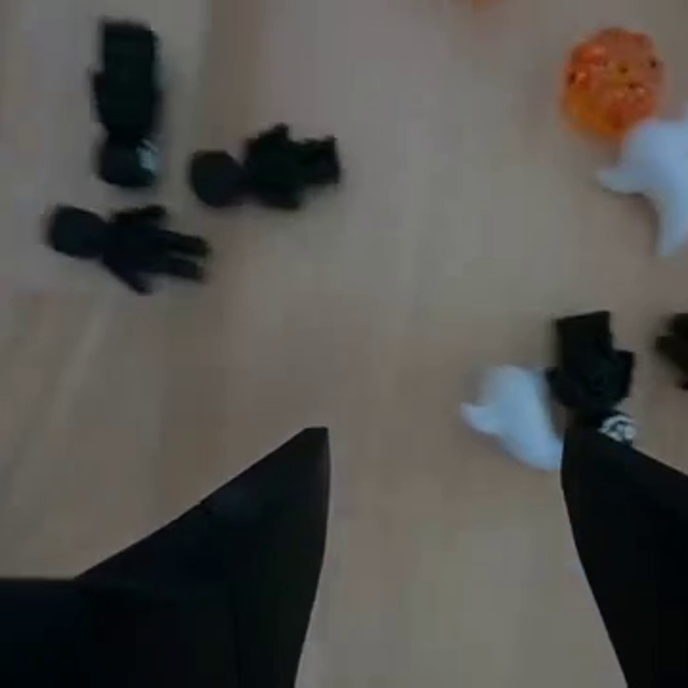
(1) What's the distance to the orange pumpkin at pixel (616, 67) from the camera position? Give it in mm.
Solution: approximately 148 millimetres
(2) What forward distance along the gripper's pointing direction separates the fingertips from the white ghost at pixel (654, 172)? Give it in mm.
Solution: approximately 57 millimetres
(3) how much do i slide the jaws over and up or down so they're lined up on the white ghost at pixel (654, 172)
Give it in mm.
Solution: right 54 millimetres and up 43 millimetres
(4) If I wanted my jaws lined up with the orange pumpkin at pixel (616, 67), how far would I slide sideways? Give it in mm.
Solution: right 45 millimetres
(5) quick one: wrist camera frame, up or down for the fingers to point at the orange pumpkin at pixel (616, 67)
Solution: up
